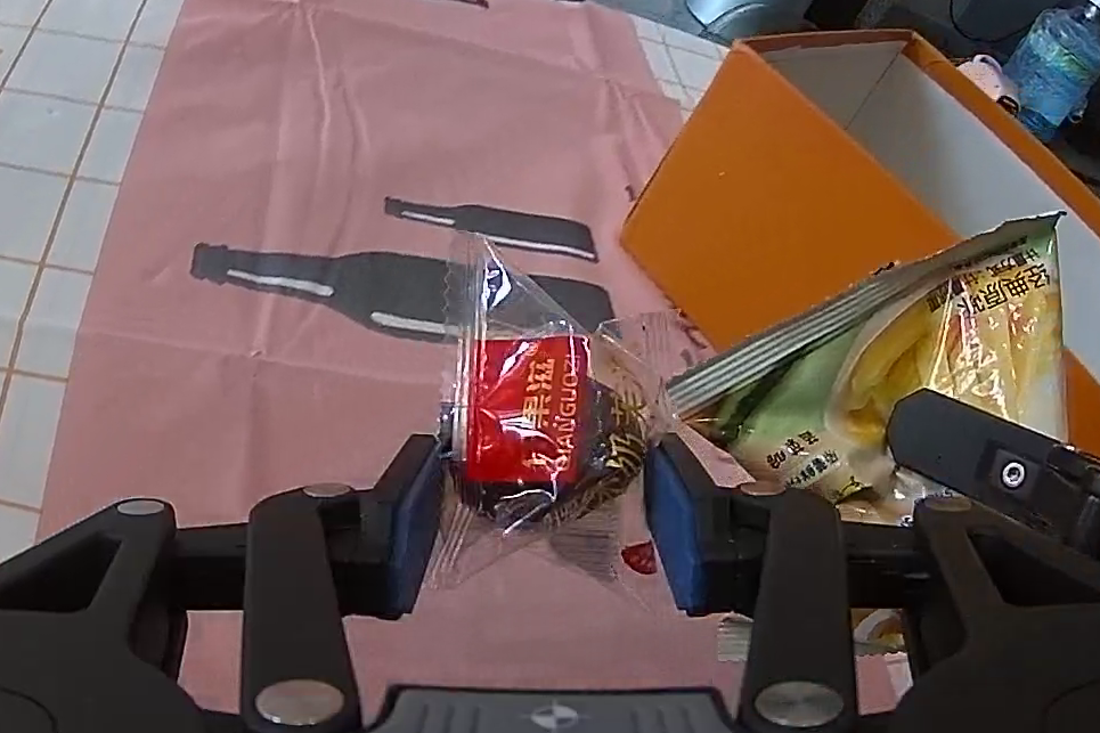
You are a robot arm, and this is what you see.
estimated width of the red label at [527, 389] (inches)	0.7
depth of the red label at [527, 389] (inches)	5.6
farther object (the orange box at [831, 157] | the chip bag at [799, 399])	orange box
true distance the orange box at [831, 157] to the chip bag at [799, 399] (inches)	6.0
